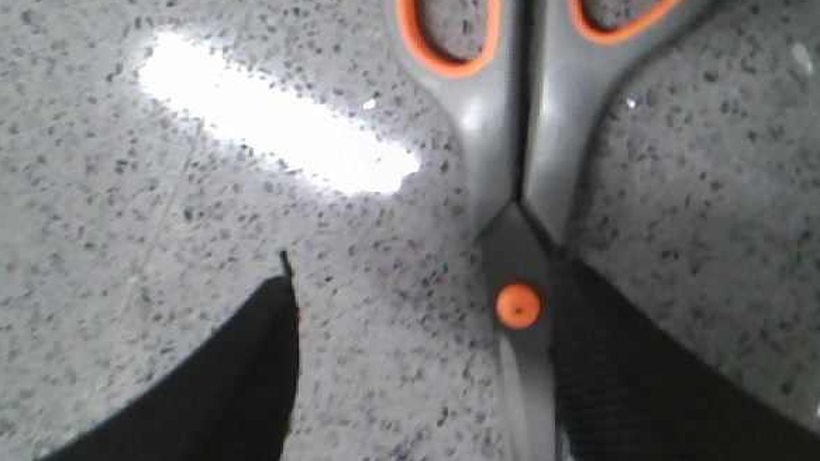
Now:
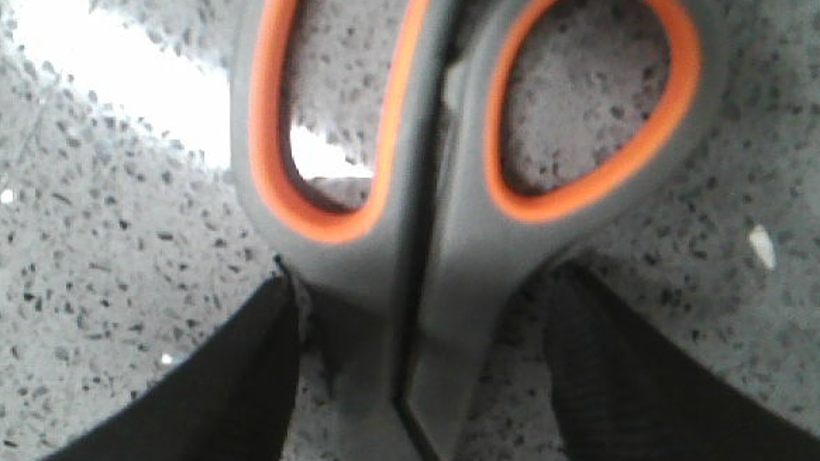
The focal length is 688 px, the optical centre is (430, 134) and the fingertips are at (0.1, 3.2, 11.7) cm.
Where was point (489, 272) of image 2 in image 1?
[580, 86]
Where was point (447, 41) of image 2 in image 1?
out of view
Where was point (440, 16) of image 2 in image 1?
out of view
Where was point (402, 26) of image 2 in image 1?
out of view
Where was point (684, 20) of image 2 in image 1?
out of view
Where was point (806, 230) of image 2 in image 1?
out of view
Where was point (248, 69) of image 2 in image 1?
out of view
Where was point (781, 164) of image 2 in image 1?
out of view
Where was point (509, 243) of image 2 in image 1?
[593, 62]
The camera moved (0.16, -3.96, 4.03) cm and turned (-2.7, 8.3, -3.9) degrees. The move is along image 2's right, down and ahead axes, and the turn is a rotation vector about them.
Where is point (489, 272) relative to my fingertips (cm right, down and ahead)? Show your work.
Match in image 1: (580, 86)
Lens distortion: small
With the camera's turn undone = (580, 86) rotated by (2.7, -8.3, 3.9) degrees = (482, 61)
Disparity in y = 61 − 272 = -211 px
Pixels from centre = 61 − 134 = -73 px
Depth = (focal length × move down − pixels from centre × move ahead) ÷ disparity = (688 × (-3.96) − (-73) × 4.03) ÷ (-211) = (-2724.48 − (-294.19)) ÷ (-211) = -2430.29 ÷ (-211) = 11.5 cm
Right of the camera = (x − centre x) × depth ÷ focal length = (489 − 430) × 11.5 ÷ 688 = 1.0 cm
Down from the camera = (y − centre y) × depth ÷ focal length = (272 − 134) × 11.5 ÷ 688 = 2.3 cm
Offset = (right, down, depth) − fingertips = (1.0, 2.3, 11.5) − (0.1, 3.2, 11.7) = (0.9, -0.9, -0.2) cm
Would closing now pinch that exact spot? yes
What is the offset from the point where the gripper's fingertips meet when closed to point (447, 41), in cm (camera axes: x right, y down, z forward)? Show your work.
Match in image 1: out of view, so can't triangulate
Depth by eye ≈ 11.3 cm
Right of the camera = (x − centre x) × depth ÷ focal length = (447 − 430) × 11.3 ÷ 688 = 0.3 cm
Down from the camera = (y − centre y) × depth ÷ focal length = (41 − 134) × 11.3 ÷ 688 = -1.5 cm
Offset = (right, down, depth) − fingertips = (0.3, -1.5, 11.3) − (0.1, 3.2, 11.7) = (0.2, -4.7, -0.4) cm
Would closing now pinch that exact spot? no
